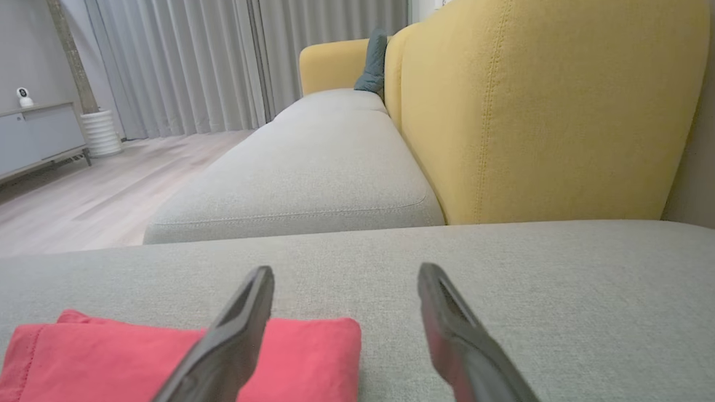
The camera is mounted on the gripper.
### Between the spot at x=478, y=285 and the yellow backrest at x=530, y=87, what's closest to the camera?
spot at x=478, y=285

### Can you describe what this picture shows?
A gripper reaches over a grey sofa seat with a folded red cloth on it, with yellow backrests, a dark cushion, grey curtains and a low cabinet beyond.

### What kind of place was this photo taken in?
It looks like a living room with a sofa, a pale wood-look floor and long grey curtains.

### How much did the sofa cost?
Can't tell from the photo.

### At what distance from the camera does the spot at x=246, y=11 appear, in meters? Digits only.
3.43

